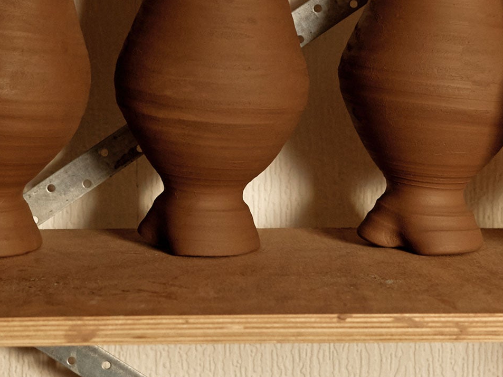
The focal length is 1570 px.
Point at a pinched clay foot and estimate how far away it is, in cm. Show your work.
Position in the image: (423, 222)
Edges: (366, 217), (481, 231)
Size in the image = √((481 - 366)² + (231 - 217)²) = 116 px
Physical size ≈ 8.4 cm
Distance = focal length × physical size / size in the image = 1570 × 8.4 / 116 = 113.7 cm
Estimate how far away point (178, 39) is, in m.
1.092
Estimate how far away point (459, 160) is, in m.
1.109
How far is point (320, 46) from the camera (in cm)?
126.1
